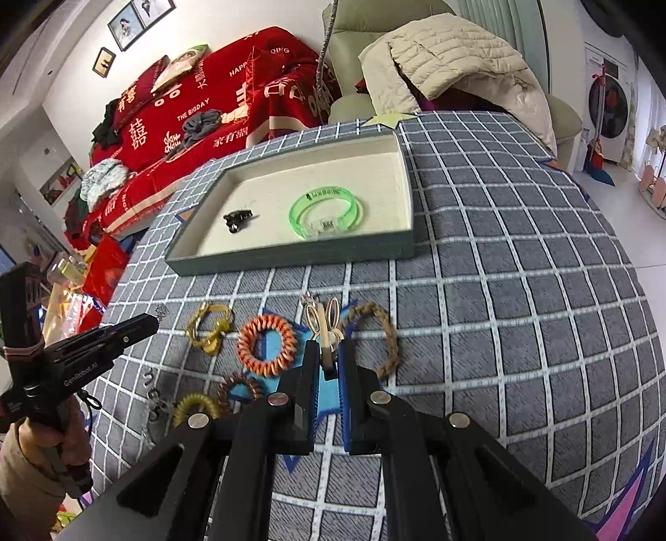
- Determine the distance from the spot at pixel [276, 352] to the spot at pixel [347, 232].
[a] 24 inches [b] 5 inches [c] 11 inches
- b
- How far do you reckon the spot at pixel [444, 220] is from the spot at pixel [479, 157]?
[a] 2 inches [b] 1 inch [c] 6 inches [d] 3 inches
- c
- Estimate the camera's range to the spot at pixel [276, 352].
[a] 8 inches [b] 12 inches
- a
